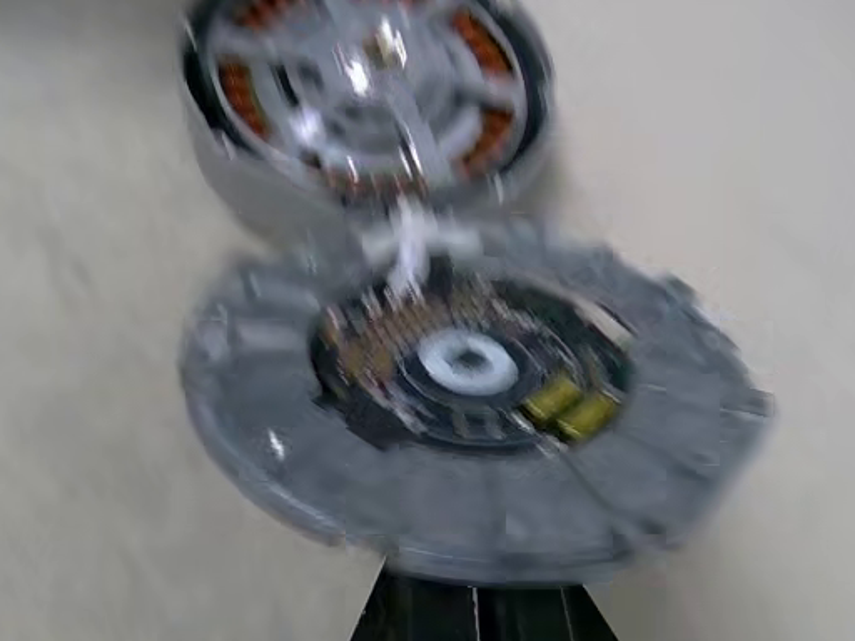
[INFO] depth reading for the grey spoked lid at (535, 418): 10 cm
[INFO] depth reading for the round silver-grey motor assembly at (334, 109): 15 cm
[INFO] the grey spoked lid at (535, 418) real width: 8 cm
